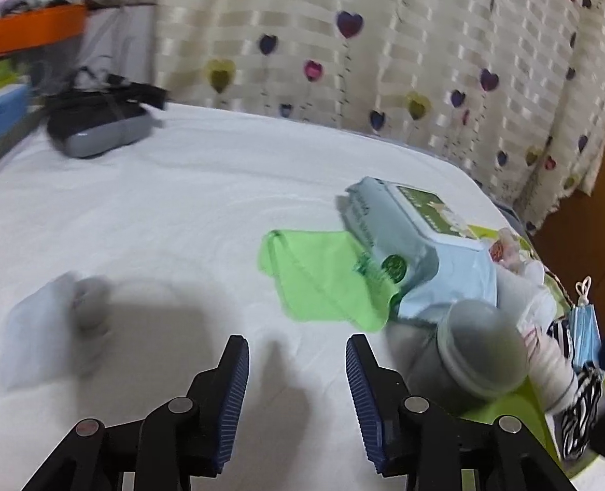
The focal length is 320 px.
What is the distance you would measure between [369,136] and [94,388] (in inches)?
21.39

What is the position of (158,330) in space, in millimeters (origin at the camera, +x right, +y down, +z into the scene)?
(-92, 53, 184)

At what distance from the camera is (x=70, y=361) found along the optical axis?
0.13 metres

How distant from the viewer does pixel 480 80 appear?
2.305 feet

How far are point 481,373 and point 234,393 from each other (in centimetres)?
13.7

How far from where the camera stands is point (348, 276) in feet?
0.84

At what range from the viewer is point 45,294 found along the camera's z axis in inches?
5.19

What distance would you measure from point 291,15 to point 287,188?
1.417 ft

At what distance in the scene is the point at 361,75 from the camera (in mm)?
630

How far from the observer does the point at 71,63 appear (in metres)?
0.50

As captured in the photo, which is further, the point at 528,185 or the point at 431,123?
the point at 528,185

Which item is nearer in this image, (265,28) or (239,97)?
(265,28)

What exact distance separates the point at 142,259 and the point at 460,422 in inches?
9.04

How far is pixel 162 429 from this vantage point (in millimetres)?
63

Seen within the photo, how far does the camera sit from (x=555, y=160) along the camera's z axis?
2.499 ft

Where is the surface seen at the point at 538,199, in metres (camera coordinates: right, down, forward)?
(0.798, -0.165, 0.859)

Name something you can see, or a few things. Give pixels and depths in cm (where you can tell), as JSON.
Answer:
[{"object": "white-covered table", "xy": [141, 220], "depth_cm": 25.4}, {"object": "heart-print curtain", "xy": [400, 39], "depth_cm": 56.0}, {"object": "pale grey sock", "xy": [47, 329], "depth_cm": 12.1}, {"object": "grey round container", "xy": [483, 350], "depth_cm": 16.0}, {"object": "green tray", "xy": [530, 415], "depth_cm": 12.7}, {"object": "blue face mask", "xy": [584, 329]}]

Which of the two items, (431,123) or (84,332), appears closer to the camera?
(84,332)
